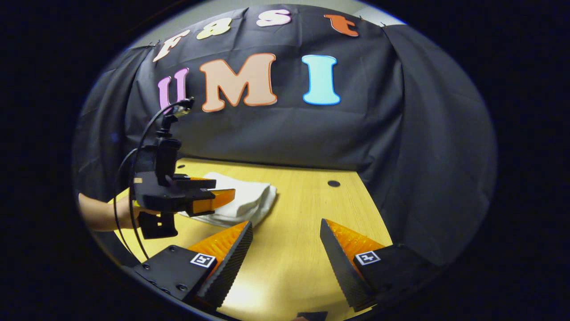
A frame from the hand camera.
Which one is closer up, the point at 323,180 or the point at 236,240?

The point at 236,240

Between the point at 191,236 and the point at 307,127, which is at greater depth?

The point at 307,127

Tell me by how much the point at 326,188 is farther from the camera than the point at 250,269. Measure in inches.

Around 12.2 inches

How far from the point at 360,78 is the point at 307,127 in inches?

Around 14.8 inches

Need depth of the point at 360,78 from the camera. Measure in inches.

Around 18.2 inches

I'd like to know the distance between the point at 236,240 and the point at 326,188. Measure in inches.

Around 18.6 inches

From the point at 250,269, how far is the point at 191,236 in inches?

Around 8.0 inches

